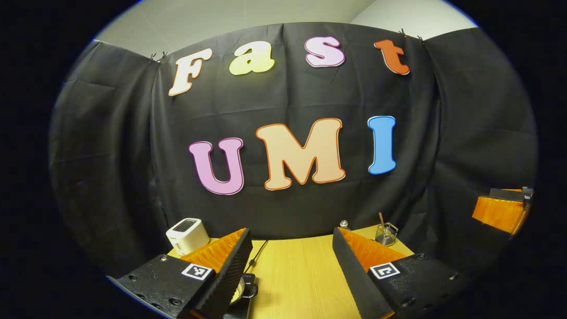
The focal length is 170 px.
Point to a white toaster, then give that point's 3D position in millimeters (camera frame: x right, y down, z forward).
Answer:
(188, 233), at (-434, 375, 588)

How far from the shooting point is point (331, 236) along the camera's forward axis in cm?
72.6

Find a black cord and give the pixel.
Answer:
[258,253]

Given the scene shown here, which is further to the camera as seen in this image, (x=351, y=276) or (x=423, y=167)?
(x=423, y=167)

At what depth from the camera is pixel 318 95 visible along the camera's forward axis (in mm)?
608

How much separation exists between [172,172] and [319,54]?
0.961m

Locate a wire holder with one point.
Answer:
(386, 233)

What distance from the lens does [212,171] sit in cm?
70.7

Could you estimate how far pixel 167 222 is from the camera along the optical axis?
2.493 ft

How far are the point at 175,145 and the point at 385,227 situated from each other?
1094 millimetres

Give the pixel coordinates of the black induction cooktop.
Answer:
(236, 318)

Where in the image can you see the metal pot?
[241,290]

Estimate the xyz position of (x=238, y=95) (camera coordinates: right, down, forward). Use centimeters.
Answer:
(-19.4, -30.8, 64.5)

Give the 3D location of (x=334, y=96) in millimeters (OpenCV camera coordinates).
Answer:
(204, -289, 599)

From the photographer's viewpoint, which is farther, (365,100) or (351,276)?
(365,100)

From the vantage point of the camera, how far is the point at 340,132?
0.615m

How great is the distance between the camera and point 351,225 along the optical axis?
0.737 meters

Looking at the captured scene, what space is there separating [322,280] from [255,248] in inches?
15.01

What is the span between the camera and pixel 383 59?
0.529 metres

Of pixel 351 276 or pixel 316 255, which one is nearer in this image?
pixel 351 276

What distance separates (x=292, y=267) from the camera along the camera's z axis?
0.533 meters

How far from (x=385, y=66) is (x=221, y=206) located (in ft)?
3.537
